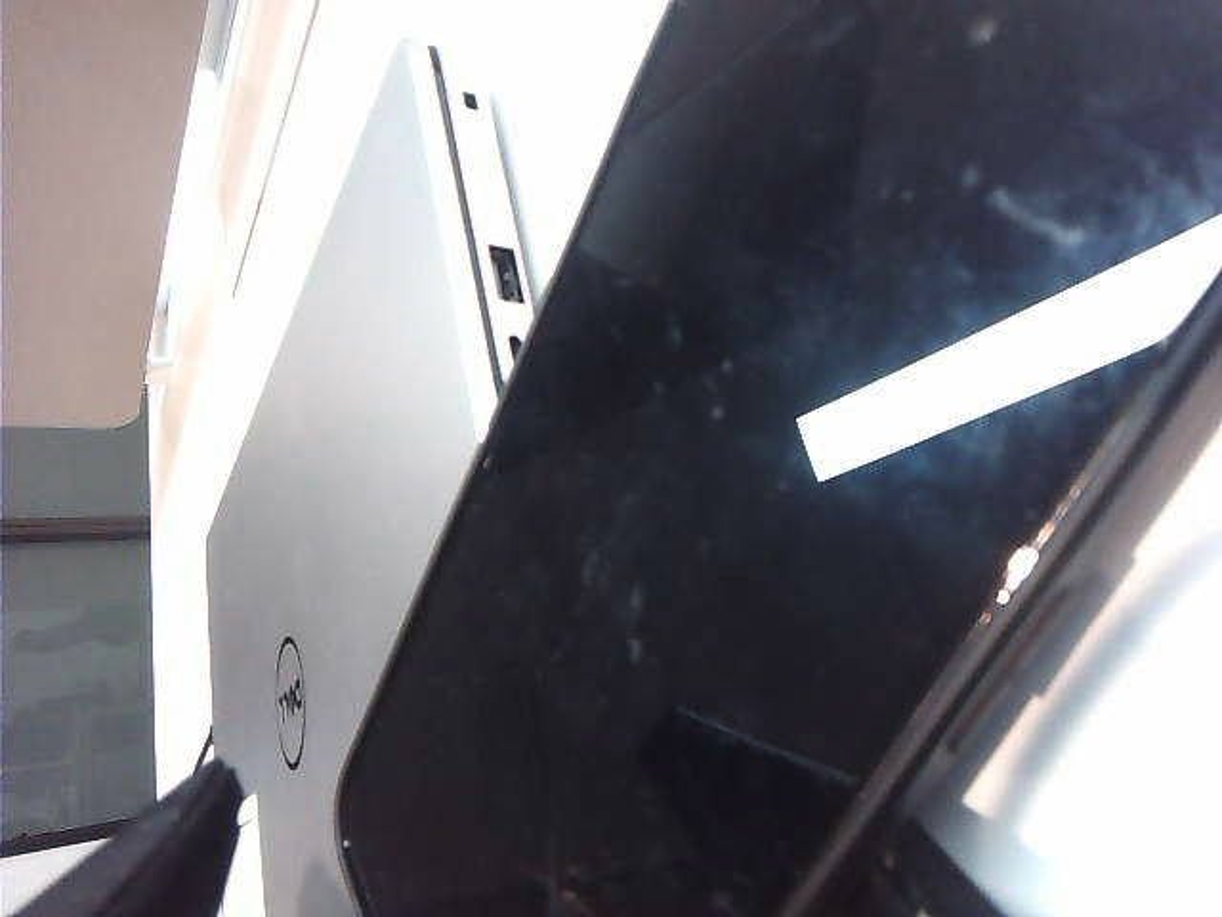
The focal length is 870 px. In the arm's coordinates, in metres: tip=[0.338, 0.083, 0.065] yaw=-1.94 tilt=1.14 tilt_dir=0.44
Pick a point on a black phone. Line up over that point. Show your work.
Black phone: at (764, 478)
Going straight down, the gripper lands at: (631, 781)
Gap right in the picture: about 0.021 m
Gap up in the picture: about 0.034 m
Picture right, in the arm's axes = (cos(yaw), sin(yaw)) = (cos(-1.94), sin(-1.94)) = (-0.361, -0.933)
Picture up, in the arm's axes = (-sin(yaw), cos(yaw)) = (0.933, -0.361)
Move = gap right * picture right + gap up * picture up = 0.021 * (-0.361, -0.933) + 0.034 * (0.933, -0.361) = (0.024, -0.032) m
Target = tip + move = (0.338, 0.083) + (0.024, -0.032) = (0.362, 0.051) m
Length of the move = sqrt(0.024^2 + (-0.032)^2) = 0.040 m
Lined up to begin with (within 0.02 m)? 0.040 >= 0.02, so no
